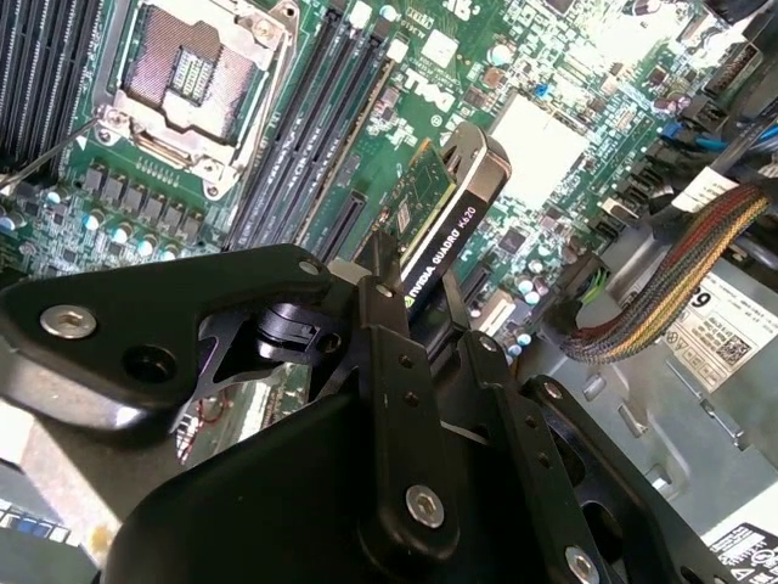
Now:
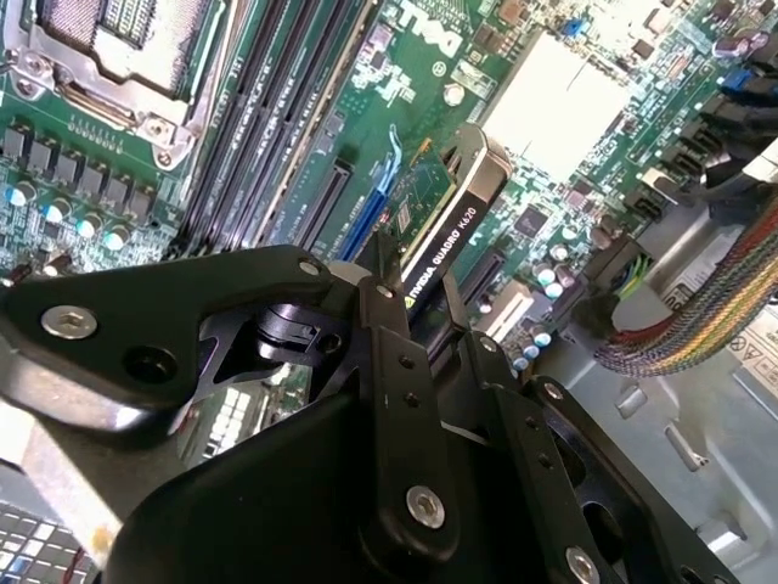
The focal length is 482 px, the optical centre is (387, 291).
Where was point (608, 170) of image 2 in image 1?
[574, 199]
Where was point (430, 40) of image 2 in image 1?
[429, 99]
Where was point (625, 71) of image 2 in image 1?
[583, 123]
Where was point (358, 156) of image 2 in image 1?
[370, 188]
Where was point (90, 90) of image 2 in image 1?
[157, 138]
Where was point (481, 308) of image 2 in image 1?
[472, 313]
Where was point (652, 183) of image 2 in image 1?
[609, 210]
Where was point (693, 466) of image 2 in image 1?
[637, 434]
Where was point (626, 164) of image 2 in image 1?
[588, 195]
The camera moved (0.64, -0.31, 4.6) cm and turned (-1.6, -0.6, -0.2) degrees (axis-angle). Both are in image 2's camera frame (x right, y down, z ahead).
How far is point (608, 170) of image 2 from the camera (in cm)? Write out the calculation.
In image 1: (574, 199)
Lens distortion: small
Corrected for the turn = (574, 199) rotated by (1.6, 0.6, 0.2) degrees = (581, 185)
Disparity in x = 581 - 608 = -27 px
Pixels from centre = 581 - 387 = 194 px
Depth = (focal length × move right - pixels from centre × move ahead) / disparity = (482 × 0.64 - 194 × 4.6) / (-27) = (308.48 - 892.4) / (-27) = -583.92 / (-27) = 21.6 cm
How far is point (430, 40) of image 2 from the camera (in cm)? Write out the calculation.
In image 1: (429, 99)
Lens distortion: small
Corrected for the turn = (429, 99) rotated by (1.6, 0.6, 0.2) degrees = (435, 83)
Disparity in y = 83 - 40 = 43 px
Pixels from centre = 83 - 291 = -208 px
Depth = (focal length × move down - pixels from centre × move ahead) / disparity = (482 × (-0.31) - (-208) × 4.6) / 43 = (-149.42 - (-956.8)) / 43 = 807.38 / 43 = 18.8 cm
